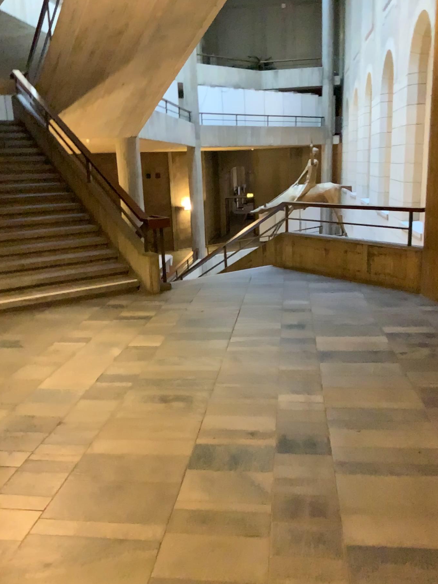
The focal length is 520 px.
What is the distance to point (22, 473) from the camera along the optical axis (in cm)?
272

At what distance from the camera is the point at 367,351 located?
4168 mm

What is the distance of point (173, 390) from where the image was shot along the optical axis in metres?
3.64

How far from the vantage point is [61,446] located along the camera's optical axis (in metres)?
2.96

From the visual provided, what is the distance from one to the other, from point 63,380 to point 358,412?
213cm

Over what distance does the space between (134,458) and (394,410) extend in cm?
160

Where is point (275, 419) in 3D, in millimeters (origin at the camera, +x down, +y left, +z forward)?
(780, -344, 3165)

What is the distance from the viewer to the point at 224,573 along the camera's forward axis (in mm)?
2000

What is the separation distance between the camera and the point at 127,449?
291 centimetres

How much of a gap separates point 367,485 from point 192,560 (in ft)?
3.05

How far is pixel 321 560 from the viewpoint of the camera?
204 cm

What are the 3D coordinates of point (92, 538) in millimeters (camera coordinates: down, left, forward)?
(1056, 538, 2224)

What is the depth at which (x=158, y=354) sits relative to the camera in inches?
171

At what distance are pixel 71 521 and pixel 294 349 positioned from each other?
2423mm

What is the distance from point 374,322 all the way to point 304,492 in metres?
2.74

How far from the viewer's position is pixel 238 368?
156 inches

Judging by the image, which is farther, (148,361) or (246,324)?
(246,324)

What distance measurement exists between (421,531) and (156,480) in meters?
1.24

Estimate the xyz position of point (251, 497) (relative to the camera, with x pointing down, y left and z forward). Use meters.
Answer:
(0.97, -0.15, 2.45)
